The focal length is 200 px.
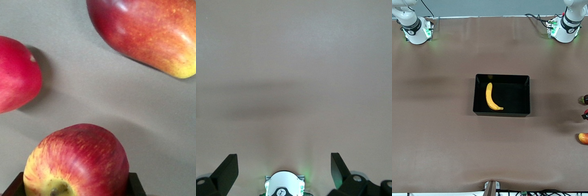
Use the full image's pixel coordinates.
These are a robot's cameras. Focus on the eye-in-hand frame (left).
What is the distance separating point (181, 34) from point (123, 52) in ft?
0.161

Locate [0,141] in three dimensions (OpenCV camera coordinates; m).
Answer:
(-0.131, 0.058, 0.264)

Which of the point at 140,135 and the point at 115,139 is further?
the point at 140,135

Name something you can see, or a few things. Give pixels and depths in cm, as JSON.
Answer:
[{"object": "mango", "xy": [149, 27], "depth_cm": 16.0}, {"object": "apple", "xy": [76, 184], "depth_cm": 11.8}]

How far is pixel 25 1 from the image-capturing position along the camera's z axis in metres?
0.227

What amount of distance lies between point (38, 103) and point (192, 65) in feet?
0.556

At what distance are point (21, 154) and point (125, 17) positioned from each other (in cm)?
21.0

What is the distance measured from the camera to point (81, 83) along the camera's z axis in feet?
0.757

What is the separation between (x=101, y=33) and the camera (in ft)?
0.603

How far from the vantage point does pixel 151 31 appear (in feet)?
0.529

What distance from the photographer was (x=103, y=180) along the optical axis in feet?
0.391

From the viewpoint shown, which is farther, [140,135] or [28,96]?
[140,135]

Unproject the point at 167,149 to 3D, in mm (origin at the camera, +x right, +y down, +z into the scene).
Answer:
(77, 57, 225)

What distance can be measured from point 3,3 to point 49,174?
20.5cm

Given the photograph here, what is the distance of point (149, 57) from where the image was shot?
17.8cm

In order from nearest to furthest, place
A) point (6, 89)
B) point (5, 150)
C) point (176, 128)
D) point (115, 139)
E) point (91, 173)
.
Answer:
point (91, 173) → point (115, 139) → point (6, 89) → point (176, 128) → point (5, 150)

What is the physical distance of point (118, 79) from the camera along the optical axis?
0.732 ft

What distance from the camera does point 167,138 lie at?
223 mm
